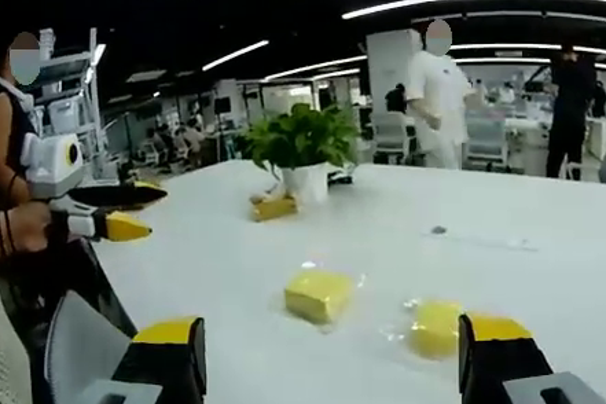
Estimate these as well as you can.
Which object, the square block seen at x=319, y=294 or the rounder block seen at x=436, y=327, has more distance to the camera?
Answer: The square block.
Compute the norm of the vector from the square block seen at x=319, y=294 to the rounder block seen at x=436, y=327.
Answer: 18.0 centimetres.
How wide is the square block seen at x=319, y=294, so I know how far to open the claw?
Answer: 9.8 centimetres.
